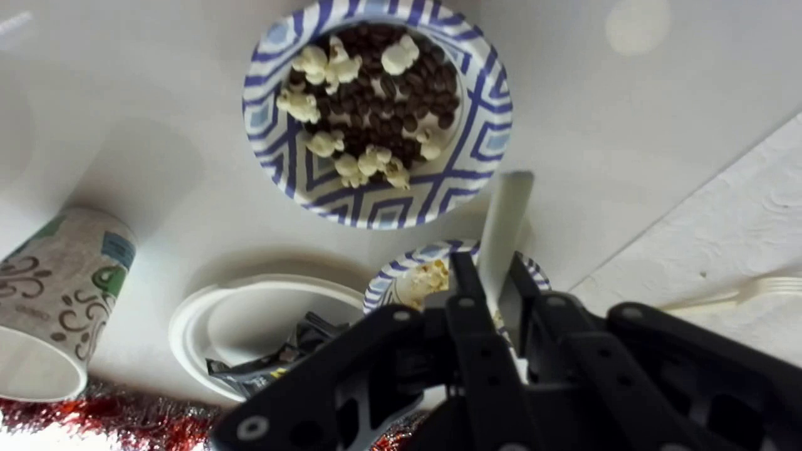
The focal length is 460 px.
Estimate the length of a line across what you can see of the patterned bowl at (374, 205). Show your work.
Actual span ~ 14.8 cm
Opposite edges: (243, 114), (511, 114)
Apparent span = 511 - 243 = 268 px
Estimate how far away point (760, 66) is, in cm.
27.0
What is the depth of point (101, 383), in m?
0.50
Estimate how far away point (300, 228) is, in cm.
35.8
